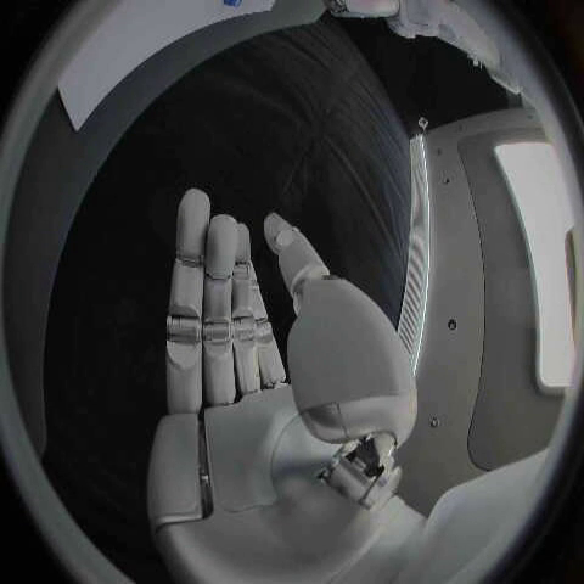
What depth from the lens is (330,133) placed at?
79.3 cm

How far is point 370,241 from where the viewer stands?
40.85 inches

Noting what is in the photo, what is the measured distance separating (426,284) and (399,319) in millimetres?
393

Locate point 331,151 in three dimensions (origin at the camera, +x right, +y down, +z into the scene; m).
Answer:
(0.258, -0.653, 0.801)

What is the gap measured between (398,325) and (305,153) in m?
1.43

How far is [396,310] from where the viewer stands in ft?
4.33

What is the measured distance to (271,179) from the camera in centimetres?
59.8

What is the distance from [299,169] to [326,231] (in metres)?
0.28

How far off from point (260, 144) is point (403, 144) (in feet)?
8.04

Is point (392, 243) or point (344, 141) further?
point (392, 243)

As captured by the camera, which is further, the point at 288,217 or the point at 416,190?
the point at 416,190

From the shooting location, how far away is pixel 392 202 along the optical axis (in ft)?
4.21

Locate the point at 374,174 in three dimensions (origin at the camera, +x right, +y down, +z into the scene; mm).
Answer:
(701, -756, 1085)

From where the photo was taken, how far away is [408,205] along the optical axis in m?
1.57

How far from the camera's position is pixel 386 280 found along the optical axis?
1.19 m

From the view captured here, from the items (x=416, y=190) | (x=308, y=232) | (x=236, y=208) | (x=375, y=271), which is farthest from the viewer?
(x=416, y=190)

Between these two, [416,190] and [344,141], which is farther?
[416,190]

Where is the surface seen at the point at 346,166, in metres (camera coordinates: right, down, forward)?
(0.372, -0.634, 0.880)

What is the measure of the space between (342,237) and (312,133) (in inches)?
19.47

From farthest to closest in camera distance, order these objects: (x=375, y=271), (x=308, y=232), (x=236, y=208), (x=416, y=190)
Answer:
(x=416, y=190) → (x=375, y=271) → (x=308, y=232) → (x=236, y=208)

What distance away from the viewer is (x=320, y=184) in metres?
0.76

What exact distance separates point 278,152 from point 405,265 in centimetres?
157.7

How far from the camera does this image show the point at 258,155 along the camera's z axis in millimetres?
554
